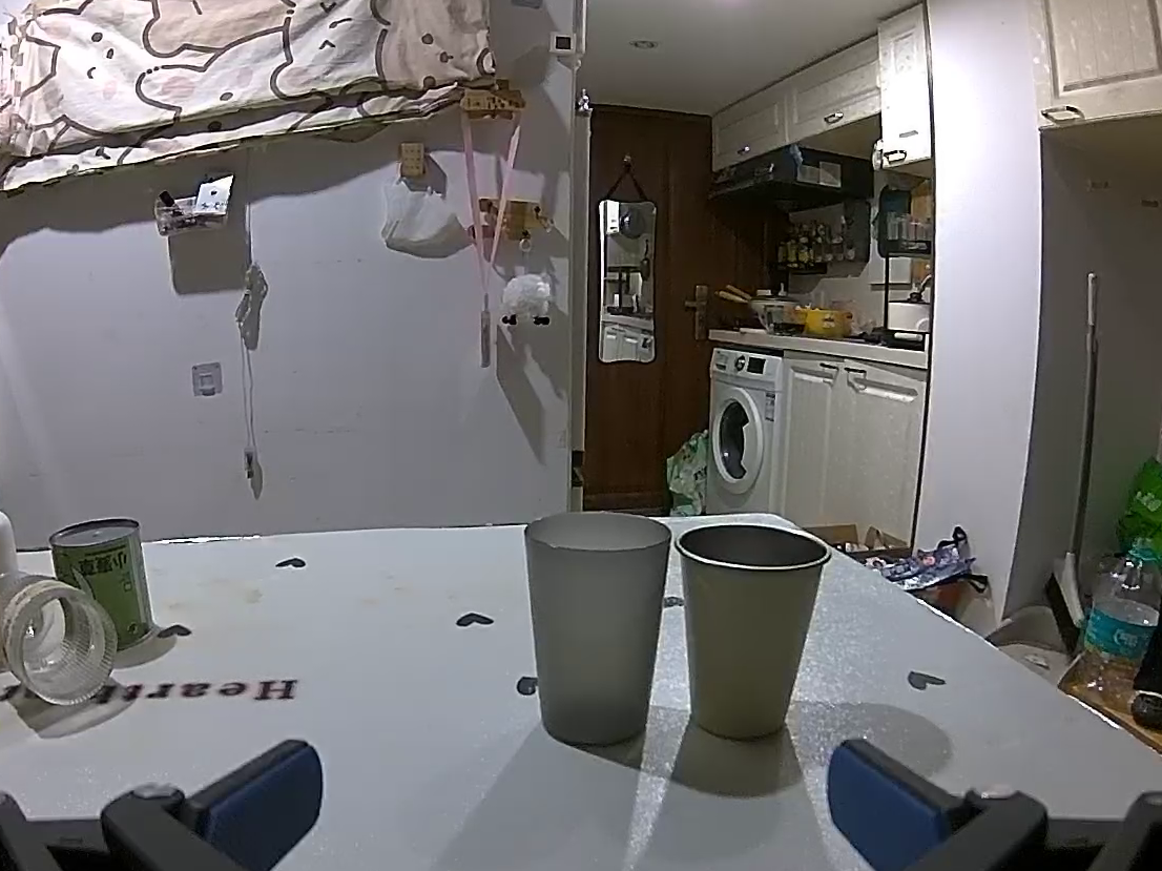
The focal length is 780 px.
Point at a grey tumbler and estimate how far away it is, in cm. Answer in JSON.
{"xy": [596, 565], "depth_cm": 36.8}
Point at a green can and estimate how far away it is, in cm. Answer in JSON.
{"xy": [100, 556], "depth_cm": 46.9}
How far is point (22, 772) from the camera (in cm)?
33.3
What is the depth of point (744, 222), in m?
3.35
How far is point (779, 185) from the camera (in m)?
2.81
